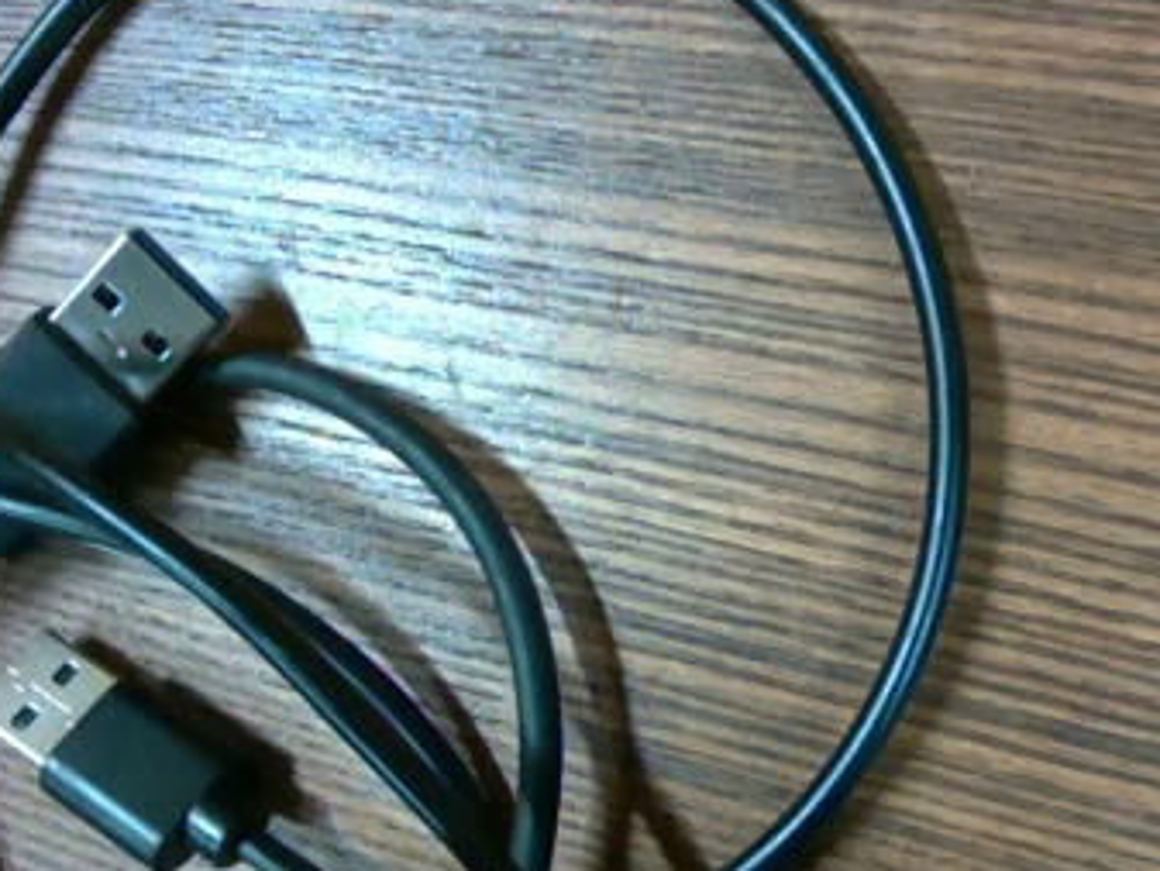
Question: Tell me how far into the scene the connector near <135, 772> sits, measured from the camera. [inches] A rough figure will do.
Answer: 4

